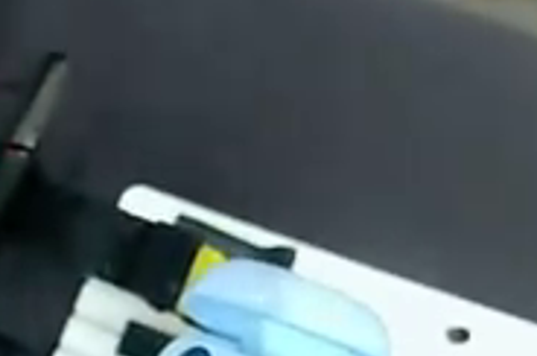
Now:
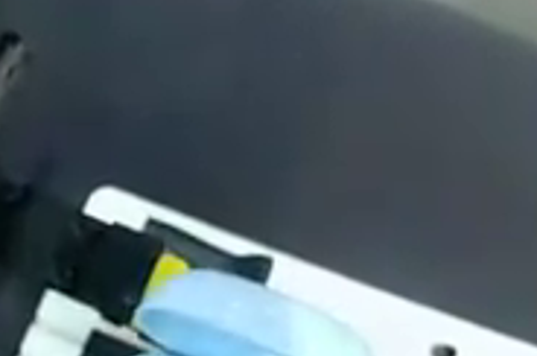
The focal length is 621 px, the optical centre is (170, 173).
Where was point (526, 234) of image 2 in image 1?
[534, 222]
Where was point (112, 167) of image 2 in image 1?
[143, 167]
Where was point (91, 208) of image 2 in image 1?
[126, 206]
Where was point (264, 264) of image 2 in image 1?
[288, 254]
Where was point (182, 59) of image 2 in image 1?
[206, 64]
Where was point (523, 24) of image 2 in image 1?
[534, 12]
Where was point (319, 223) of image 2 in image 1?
[339, 214]
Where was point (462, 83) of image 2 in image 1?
[471, 79]
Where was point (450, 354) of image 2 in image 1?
[464, 336]
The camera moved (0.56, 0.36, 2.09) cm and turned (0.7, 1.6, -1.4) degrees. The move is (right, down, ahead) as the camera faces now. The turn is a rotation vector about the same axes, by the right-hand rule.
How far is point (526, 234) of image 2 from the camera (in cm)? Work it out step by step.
Same point in image 1: (534, 222)
Lens distortion: too large to triangulate
Depth ≈ 30.2 cm
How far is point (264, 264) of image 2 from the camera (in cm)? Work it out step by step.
Same point in image 1: (288, 254)
Lens distortion: small
With the camera's turn undone = (288, 254) rotated by (-0.7, -1.6, 1.4) degrees = (268, 264)
Disparity in x = 268 − 264 = 4 px, too small to triangulate
Depth ≈ 26.9 cm
